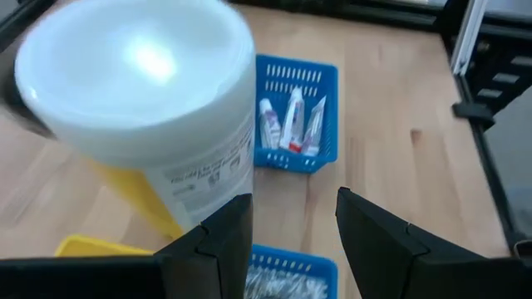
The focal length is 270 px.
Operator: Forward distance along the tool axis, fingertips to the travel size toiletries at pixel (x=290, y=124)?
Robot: 9.5 inches
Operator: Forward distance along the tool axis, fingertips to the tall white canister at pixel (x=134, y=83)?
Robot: 0.7 inches
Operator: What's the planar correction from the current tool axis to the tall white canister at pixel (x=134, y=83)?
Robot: left 2.6 inches, then up 1.7 inches
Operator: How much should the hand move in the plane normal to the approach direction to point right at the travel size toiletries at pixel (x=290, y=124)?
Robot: right 0.7 inches, then down 1.1 inches
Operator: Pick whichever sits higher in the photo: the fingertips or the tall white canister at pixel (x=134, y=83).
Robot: the tall white canister at pixel (x=134, y=83)
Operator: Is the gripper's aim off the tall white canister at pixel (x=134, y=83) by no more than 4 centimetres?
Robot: no
